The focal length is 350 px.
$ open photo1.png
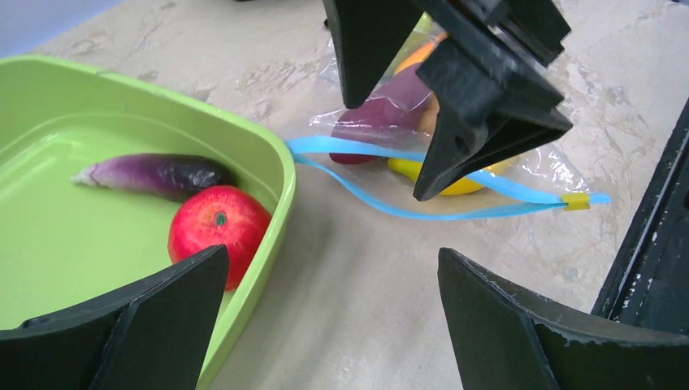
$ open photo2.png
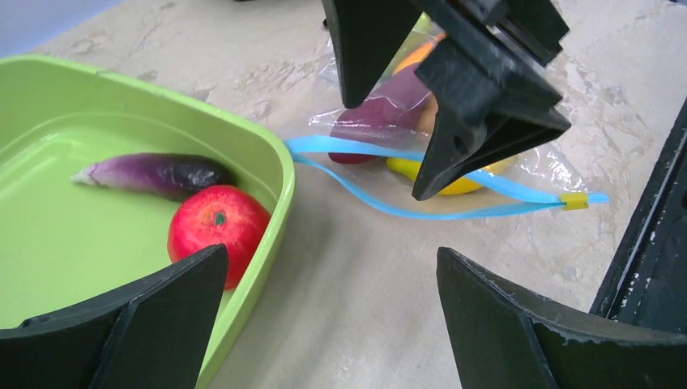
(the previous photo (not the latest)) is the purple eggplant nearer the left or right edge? left
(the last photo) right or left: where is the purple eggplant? left
